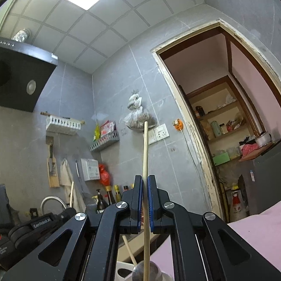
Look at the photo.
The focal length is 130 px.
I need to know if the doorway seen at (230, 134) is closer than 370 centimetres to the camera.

Yes

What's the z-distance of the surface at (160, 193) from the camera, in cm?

Roughly 9.8 centimetres

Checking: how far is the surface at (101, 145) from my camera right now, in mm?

Roughly 976 millimetres

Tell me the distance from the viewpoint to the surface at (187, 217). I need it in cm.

Roughly 6.7 centimetres

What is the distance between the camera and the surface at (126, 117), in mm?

Roughly 887 millimetres

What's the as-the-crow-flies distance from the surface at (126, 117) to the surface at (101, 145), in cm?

Roughly 28.9 centimetres

